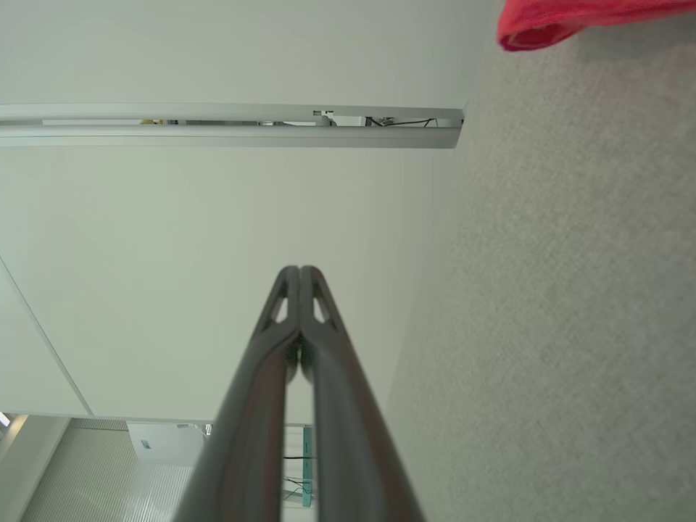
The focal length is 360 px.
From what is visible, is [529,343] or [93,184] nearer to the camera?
[529,343]

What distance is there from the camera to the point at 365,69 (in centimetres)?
59.1

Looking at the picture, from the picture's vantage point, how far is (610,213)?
16.8 centimetres

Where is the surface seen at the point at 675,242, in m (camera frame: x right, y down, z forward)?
(0.119, -0.007, 0.139)

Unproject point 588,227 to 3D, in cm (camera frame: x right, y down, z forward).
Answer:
(11.4, -1.6, 18.0)

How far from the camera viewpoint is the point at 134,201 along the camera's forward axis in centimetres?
71.4

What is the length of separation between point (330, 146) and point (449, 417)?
1.637 ft

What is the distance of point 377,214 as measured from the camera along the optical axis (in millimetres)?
753

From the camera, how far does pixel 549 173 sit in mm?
209

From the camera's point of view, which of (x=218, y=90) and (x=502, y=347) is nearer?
(x=502, y=347)

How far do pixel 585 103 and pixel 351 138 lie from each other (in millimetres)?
511

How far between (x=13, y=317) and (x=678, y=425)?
135.5 cm

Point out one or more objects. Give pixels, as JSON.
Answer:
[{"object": "red cloth", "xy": [566, 18]}]

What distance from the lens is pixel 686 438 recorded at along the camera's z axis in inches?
5.28

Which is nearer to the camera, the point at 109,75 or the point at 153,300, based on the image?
the point at 109,75

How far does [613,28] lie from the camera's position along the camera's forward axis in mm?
165

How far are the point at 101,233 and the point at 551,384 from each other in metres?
0.888

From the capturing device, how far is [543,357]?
0.211 meters
